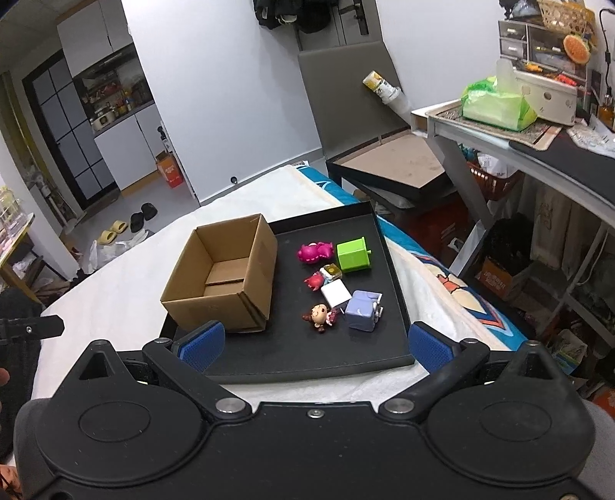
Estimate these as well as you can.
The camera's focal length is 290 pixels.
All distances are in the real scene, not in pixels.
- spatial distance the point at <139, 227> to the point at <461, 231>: 2.03 m
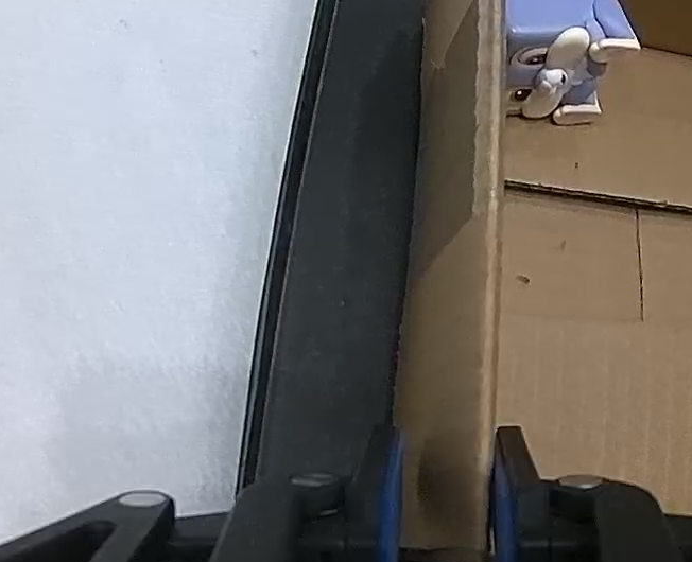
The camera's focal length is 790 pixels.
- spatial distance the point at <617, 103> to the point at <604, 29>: 0.04 m
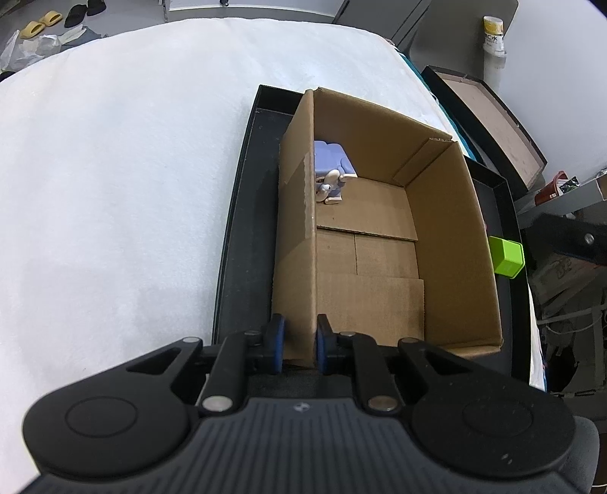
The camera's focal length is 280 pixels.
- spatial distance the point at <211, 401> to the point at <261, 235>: 0.19 m
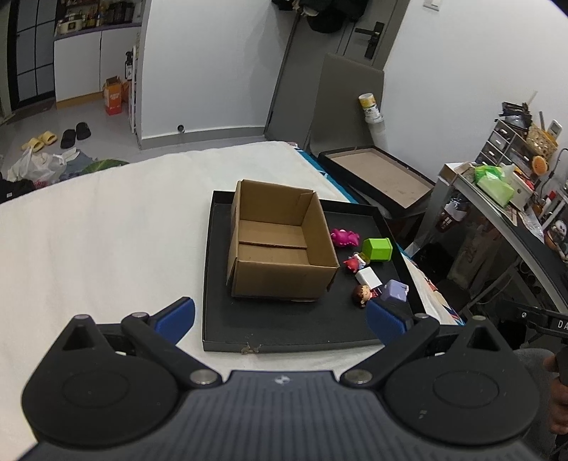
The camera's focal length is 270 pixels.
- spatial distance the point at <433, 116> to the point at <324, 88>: 0.47 m
